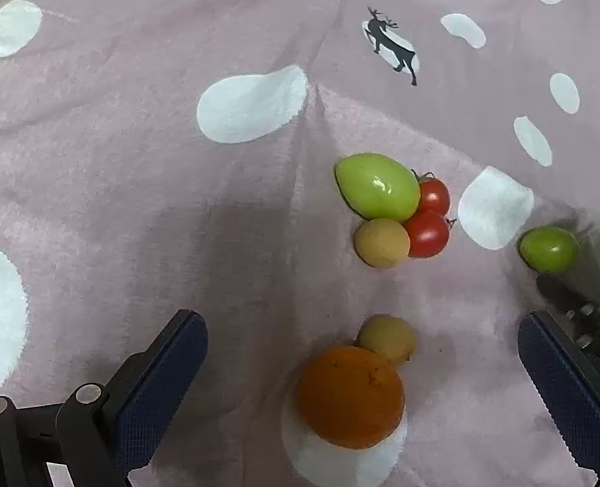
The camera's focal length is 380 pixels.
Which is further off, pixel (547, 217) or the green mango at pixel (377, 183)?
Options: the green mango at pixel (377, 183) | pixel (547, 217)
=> pixel (547, 217)
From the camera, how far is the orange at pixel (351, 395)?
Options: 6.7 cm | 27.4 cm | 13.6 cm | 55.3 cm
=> 13.6 cm
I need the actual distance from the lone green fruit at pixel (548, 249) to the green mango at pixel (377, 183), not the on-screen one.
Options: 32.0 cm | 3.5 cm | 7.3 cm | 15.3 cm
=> 15.3 cm
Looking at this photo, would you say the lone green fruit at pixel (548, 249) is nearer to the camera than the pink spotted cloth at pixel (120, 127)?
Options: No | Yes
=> No
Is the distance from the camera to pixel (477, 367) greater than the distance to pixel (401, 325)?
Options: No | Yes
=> Yes
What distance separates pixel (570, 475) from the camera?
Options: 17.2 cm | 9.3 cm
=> 17.2 cm
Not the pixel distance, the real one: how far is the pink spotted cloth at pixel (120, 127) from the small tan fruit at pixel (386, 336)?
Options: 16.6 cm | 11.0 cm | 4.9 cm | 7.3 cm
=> 16.6 cm
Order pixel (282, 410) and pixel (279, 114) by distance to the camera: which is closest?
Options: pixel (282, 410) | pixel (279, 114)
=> pixel (282, 410)
